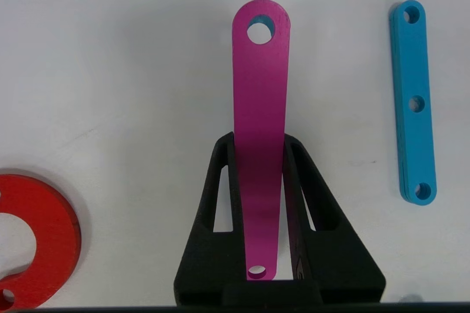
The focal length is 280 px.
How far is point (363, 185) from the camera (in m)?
0.163
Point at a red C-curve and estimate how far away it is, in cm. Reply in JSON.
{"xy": [45, 230], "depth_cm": 13.6}
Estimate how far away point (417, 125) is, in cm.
15.9
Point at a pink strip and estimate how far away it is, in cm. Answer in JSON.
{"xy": [261, 86], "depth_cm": 10.8}
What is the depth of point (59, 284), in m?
0.137
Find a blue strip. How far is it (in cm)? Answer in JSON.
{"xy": [415, 104], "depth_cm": 16.2}
